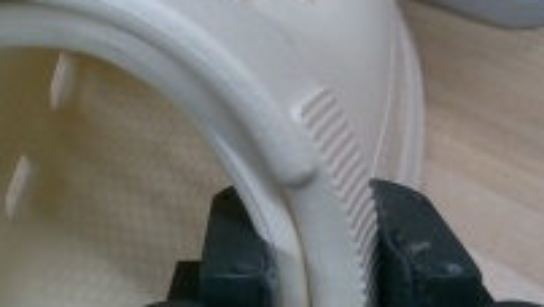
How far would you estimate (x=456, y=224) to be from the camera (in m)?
0.162

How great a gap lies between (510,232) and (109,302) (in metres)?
0.114

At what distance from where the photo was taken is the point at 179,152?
0.185 meters

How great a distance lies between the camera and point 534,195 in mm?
164

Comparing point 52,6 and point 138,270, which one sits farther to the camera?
point 138,270

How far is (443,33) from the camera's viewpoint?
196 millimetres

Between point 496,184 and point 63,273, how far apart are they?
12.6 cm

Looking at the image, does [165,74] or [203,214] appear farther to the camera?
[203,214]

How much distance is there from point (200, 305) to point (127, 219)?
0.110 metres

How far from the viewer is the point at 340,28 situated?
118mm

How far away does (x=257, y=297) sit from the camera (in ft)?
0.240

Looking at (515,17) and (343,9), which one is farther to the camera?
(515,17)

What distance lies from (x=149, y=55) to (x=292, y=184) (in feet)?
0.081

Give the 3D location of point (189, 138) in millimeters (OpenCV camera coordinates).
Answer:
(-26, -4, 186)

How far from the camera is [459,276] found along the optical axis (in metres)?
0.072

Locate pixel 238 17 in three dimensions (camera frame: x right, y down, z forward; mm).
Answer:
(-5, -19, 83)

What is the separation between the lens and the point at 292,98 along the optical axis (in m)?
0.077

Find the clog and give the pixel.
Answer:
(106, 79)
